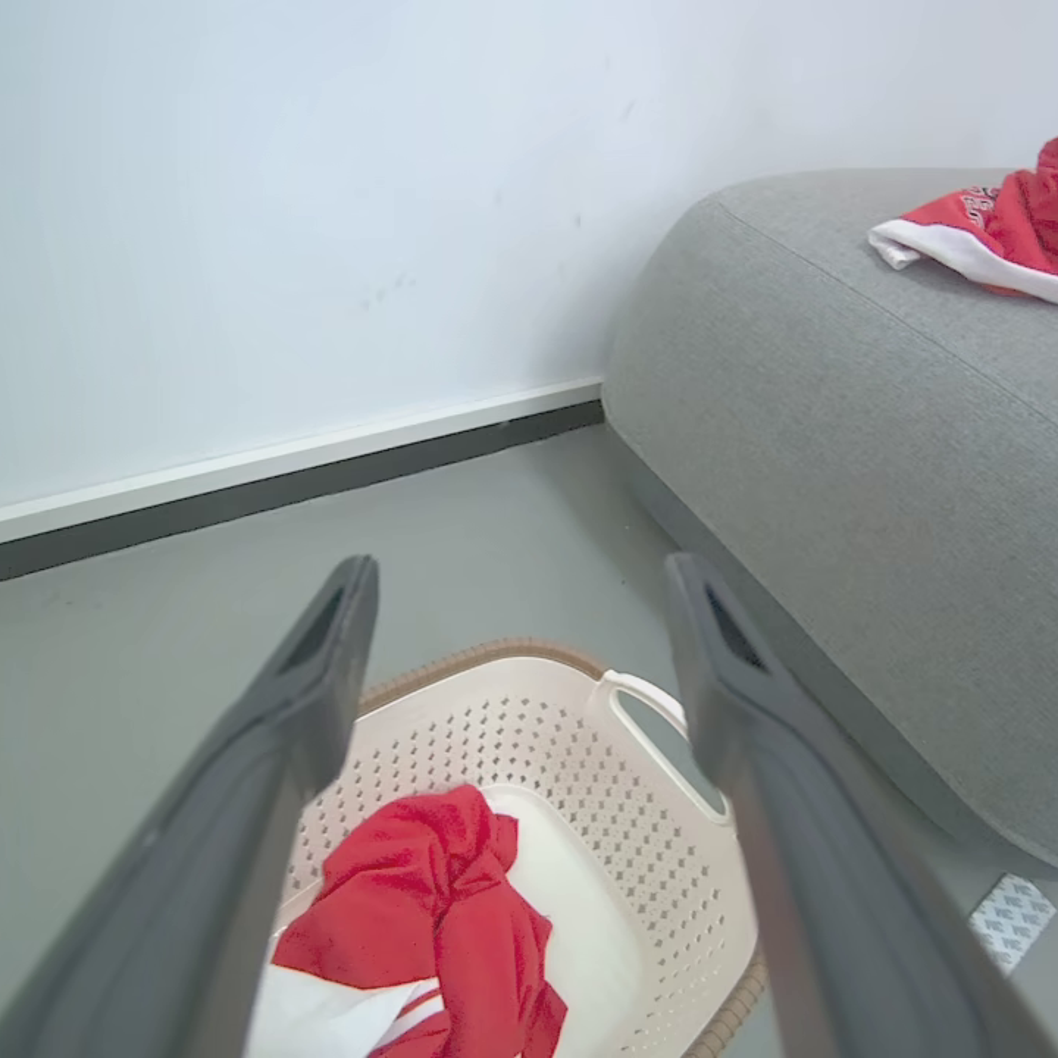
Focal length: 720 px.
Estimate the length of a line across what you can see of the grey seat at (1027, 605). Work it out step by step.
Actual size ≈ 38.2 cm
Opposite edges: (1027, 300), (1027, 867)
Apparent size = 867 - 300 = 567 px
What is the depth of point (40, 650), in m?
0.553
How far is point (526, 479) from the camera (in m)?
0.800
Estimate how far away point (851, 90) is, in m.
0.755
